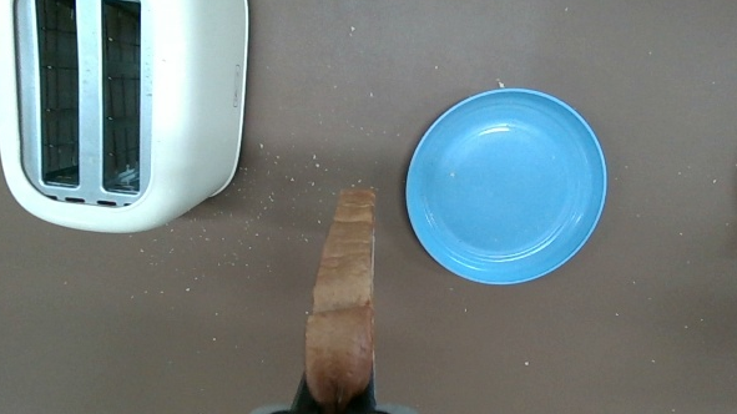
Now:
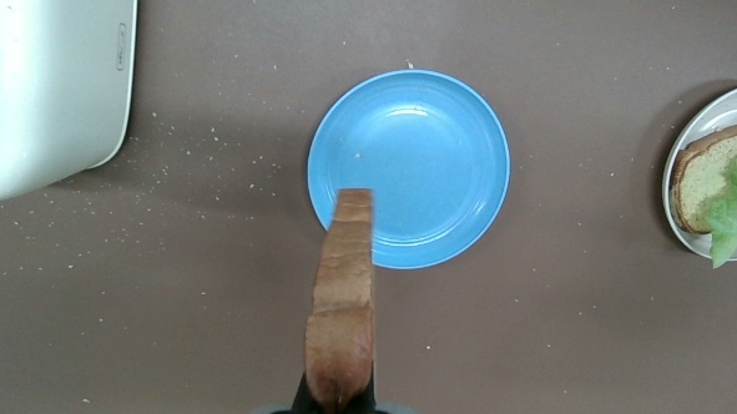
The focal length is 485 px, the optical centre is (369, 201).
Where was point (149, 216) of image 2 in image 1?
[257, 240]
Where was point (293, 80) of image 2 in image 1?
[388, 106]
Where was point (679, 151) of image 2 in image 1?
out of view
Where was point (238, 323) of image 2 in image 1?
hidden
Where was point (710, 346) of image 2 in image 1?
out of view
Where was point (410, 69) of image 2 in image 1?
[501, 88]
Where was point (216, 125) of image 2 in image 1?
[317, 152]
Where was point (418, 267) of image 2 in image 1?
[516, 282]
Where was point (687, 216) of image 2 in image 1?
out of view
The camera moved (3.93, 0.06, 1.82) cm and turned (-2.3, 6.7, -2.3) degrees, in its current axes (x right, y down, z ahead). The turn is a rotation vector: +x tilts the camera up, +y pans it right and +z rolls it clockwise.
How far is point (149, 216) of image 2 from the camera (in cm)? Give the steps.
Same point in image 1: (257, 240)
Lens distortion: small
Corrected for the turn = (257, 240) rotated by (2.3, -6.7, 2.3) degrees = (195, 216)
Disparity in x = 195 - 149 = 46 px
Pixels from centre = 195 - 369 = -174 px
Depth = (focal length * move right - pixels from centre * move ahead) / disparity = (485 * 3.93 - (-174) * 1.82) / 46 = (1906.05 - (-316.68)) / 46 = 2222.73 / 46 = 48.3 cm
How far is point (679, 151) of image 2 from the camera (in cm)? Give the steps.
Same point in image 1: out of view, so can't triangulate
Estimated depth ≈ 51.2 cm
